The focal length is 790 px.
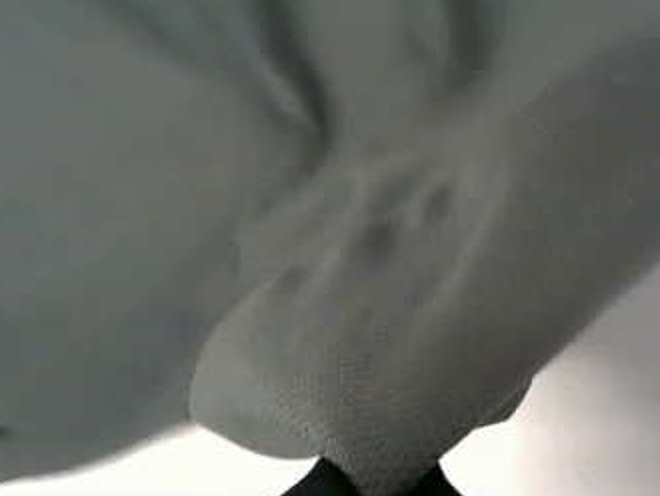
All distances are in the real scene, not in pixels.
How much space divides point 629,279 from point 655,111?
1.65 inches

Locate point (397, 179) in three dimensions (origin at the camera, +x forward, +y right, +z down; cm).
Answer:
(21.1, 1.8, -1.8)

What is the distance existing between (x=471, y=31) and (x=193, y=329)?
0.130 metres

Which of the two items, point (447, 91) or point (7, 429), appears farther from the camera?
point (7, 429)

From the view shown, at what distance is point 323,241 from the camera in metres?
0.217

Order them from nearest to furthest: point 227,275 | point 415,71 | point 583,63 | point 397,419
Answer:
1. point 397,419
2. point 583,63
3. point 415,71
4. point 227,275

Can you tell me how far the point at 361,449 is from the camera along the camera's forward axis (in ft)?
0.366

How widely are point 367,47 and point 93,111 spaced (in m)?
0.091

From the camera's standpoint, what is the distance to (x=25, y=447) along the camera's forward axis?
1.006 ft

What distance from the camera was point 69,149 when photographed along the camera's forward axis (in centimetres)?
26.0

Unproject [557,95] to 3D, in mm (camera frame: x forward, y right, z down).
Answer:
(191, 56, -37)

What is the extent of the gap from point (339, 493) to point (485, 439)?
14.7cm

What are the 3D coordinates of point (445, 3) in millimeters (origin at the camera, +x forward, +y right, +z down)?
(204, 30, -61)

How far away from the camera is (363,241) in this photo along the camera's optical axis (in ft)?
0.664

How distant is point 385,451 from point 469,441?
0.134m

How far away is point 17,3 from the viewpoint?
0.254 m

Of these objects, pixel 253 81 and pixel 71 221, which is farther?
pixel 71 221

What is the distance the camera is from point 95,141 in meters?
0.256

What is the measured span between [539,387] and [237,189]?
10.7 centimetres

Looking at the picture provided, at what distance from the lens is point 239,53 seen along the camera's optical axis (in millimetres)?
228

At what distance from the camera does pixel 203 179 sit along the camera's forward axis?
0.245 metres

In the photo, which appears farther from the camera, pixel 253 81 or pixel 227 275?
pixel 227 275

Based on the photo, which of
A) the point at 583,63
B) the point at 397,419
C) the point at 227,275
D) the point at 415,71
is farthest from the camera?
the point at 227,275
